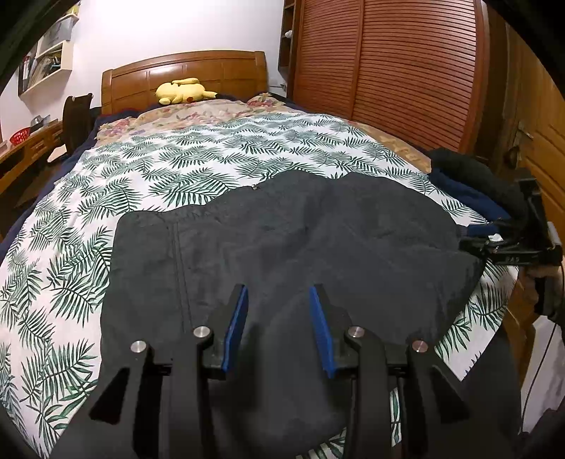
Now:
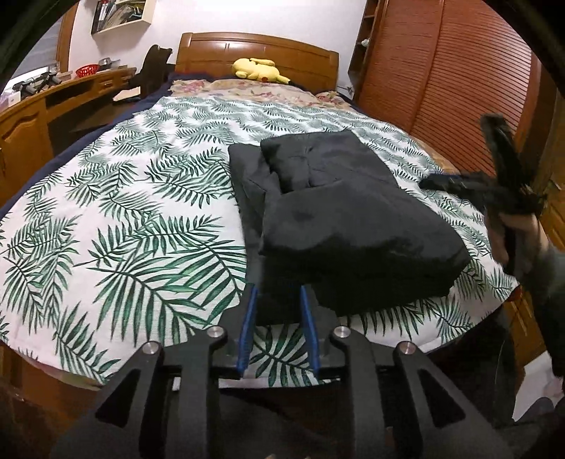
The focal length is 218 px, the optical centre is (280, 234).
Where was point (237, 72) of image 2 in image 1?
[161, 100]
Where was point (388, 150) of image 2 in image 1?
[325, 148]
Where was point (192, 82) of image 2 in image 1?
[118, 122]
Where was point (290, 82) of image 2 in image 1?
[217, 95]
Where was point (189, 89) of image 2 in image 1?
[114, 132]
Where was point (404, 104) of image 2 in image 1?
[340, 88]
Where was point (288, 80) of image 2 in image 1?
[215, 94]
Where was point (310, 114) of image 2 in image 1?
[233, 128]
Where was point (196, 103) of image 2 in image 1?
[111, 152]
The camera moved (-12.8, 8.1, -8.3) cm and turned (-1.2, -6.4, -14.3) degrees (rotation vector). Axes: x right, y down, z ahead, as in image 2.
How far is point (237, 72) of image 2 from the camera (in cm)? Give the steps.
In image 1: (161, 100)
Lens distortion: too large to triangulate
Depth ≈ 129.4 cm
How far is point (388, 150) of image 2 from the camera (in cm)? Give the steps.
In image 1: (325, 148)
Lens distortion: too large to triangulate
Depth ≈ 69.8 cm
